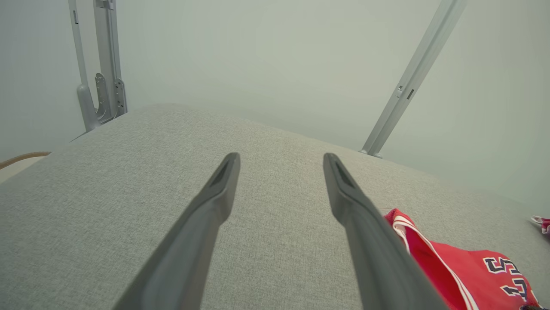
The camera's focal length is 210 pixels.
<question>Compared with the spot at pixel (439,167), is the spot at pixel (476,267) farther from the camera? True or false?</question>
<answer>False.</answer>
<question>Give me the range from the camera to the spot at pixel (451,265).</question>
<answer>9.1 inches.</answer>
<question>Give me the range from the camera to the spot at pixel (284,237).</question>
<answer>9.5 inches.</answer>
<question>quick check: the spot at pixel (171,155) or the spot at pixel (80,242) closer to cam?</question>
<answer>The spot at pixel (80,242).</answer>
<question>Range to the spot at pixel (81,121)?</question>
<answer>27.2 inches.</answer>
